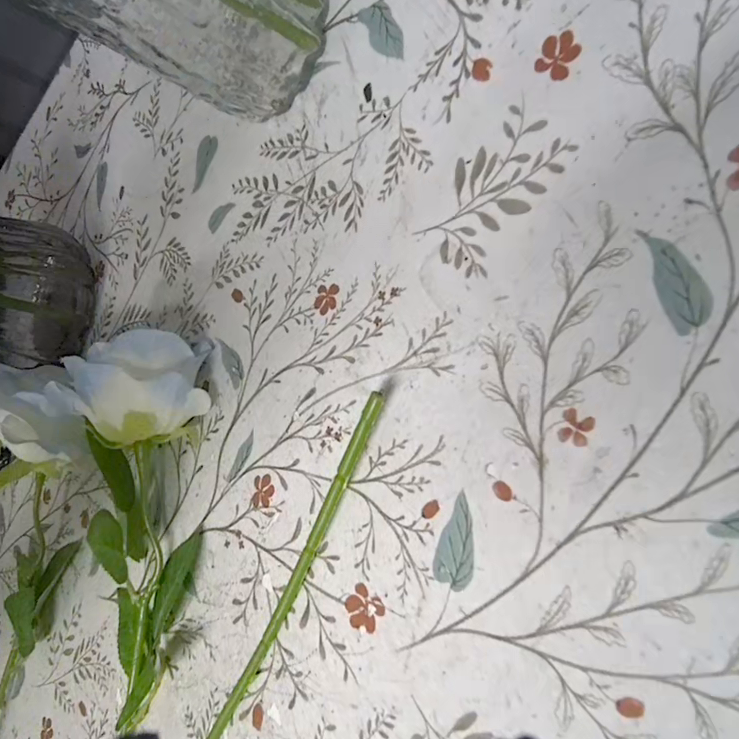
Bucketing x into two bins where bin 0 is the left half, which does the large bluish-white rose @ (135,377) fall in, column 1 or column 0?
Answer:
column 0
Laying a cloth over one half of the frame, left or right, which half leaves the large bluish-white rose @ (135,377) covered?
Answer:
left
